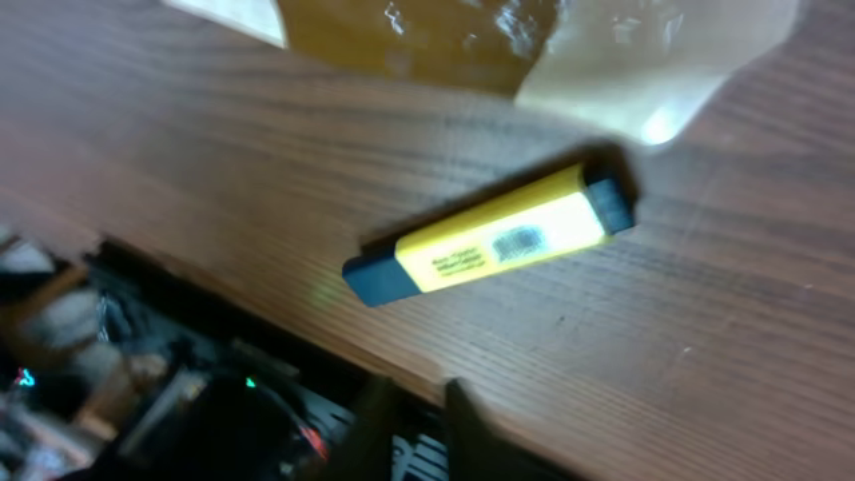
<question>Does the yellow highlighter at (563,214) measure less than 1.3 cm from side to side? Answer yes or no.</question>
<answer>no</answer>
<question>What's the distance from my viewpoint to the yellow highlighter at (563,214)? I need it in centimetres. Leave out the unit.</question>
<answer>13.3</answer>
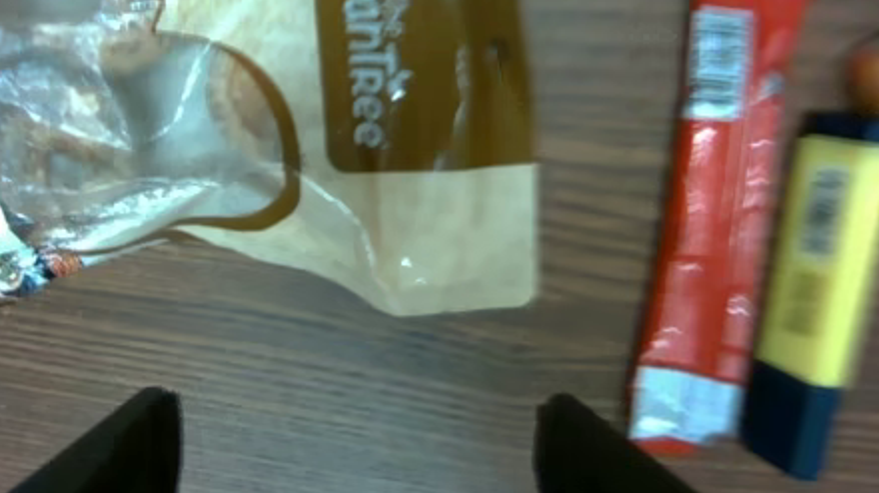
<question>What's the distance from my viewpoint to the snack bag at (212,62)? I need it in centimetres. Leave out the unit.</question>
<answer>19.6</answer>
